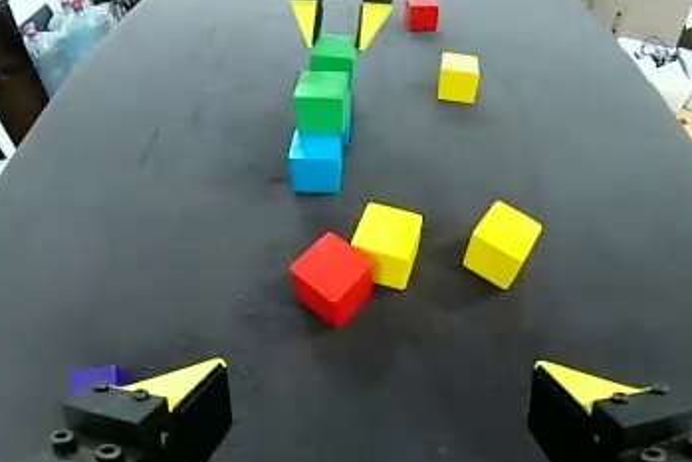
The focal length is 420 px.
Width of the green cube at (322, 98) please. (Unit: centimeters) roughly 3 cm
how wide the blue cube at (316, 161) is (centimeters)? roughly 3 cm
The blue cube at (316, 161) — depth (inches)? roughly 10 in
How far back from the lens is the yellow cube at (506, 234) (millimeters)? roughly 212 mm
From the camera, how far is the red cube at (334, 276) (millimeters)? roughly 196 mm
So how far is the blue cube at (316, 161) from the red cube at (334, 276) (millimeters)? roughly 82 mm
